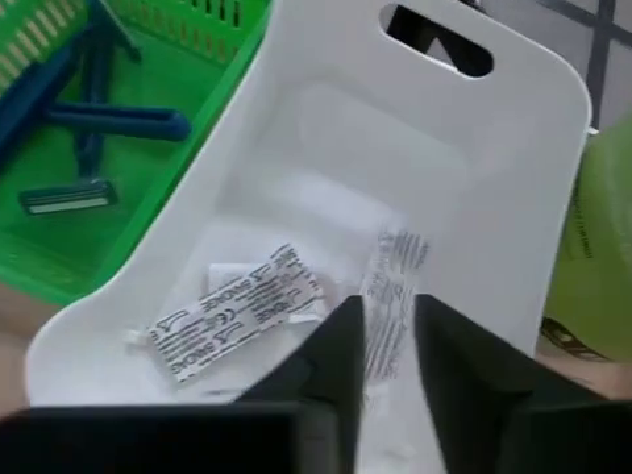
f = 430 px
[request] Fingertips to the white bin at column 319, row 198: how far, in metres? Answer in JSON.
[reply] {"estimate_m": 0.120}
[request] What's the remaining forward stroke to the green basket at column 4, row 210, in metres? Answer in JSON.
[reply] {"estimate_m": 0.081}
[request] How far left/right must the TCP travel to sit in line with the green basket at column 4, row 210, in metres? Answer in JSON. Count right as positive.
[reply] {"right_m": -0.163}
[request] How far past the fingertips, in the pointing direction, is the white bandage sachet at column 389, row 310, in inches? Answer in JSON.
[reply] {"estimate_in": 3.5}
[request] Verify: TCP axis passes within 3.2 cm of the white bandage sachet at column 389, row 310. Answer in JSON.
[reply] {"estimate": false}
